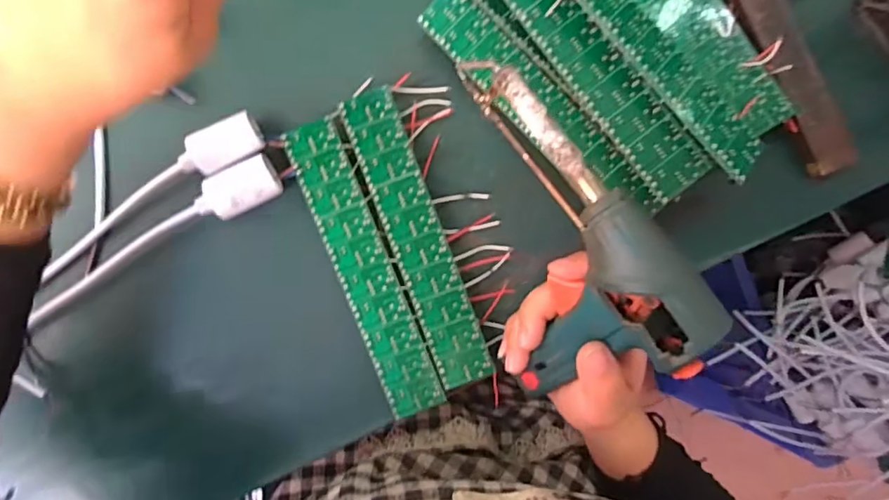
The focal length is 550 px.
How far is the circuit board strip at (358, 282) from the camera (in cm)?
36.5
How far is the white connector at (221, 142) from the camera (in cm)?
35.7
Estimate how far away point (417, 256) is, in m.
0.362
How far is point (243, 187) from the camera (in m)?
0.349
